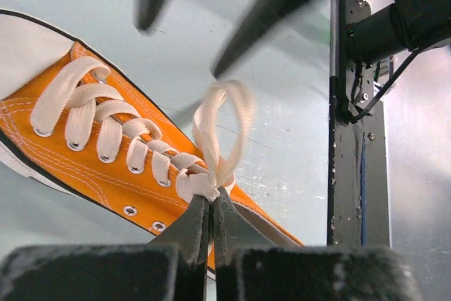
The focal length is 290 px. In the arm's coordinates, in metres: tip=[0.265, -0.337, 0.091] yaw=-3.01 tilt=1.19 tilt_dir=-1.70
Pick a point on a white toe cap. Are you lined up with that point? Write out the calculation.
White toe cap: pixel (6, 48)
Going straight down, the gripper lands at: (153, 202)
Gap right in the image ≈ -0.099 m
Gap up in the image ≈ 0.072 m
Image right, in the arm's axes = (cos(yaw), sin(yaw)) = (cos(-3.01), sin(-3.01)) = (-0.991, -0.131)
Image up, in the arm's axes = (-sin(yaw), cos(yaw)) = (0.131, -0.991)
Move = gap right · image right + gap up · image up = -0.099 · (-0.991, -0.131) + 0.072 · (0.131, -0.991) = (0.108, -0.058) m
Target = tip + move = (0.265, -0.337) + (0.108, -0.058) = (0.373, -0.395) m
Length of the move = √(0.108² + (-0.058)²) = 0.123 m
Lined up (within 0.02 m)? 0.123 ≥ 0.02, so no
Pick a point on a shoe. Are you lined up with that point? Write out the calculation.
Shoe: pixel (57, 114)
Going straight down, the gripper lands at: (153, 202)
Gap right in the image ≈ -0.073 m
Gap up in the image ≈ 0.037 m
Image right, in the arm's axes = (cos(yaw), sin(yaw)) = (cos(-3.01), sin(-3.01)) = (-0.991, -0.131)
Image up, in the arm's axes = (-sin(yaw), cos(yaw)) = (0.131, -0.991)
Move = gap right · image right + gap up · image up = -0.073 · (-0.991, -0.131) + 0.037 · (0.131, -0.991) = (0.077, -0.027) m
Target = tip + move = (0.265, -0.337) + (0.077, -0.027) = (0.342, -0.364) m
Length of the move = √(0.077² + (-0.027)²) = 0.082 m
Lined up (within 0.02 m)? 0.082 ≥ 0.02, so no
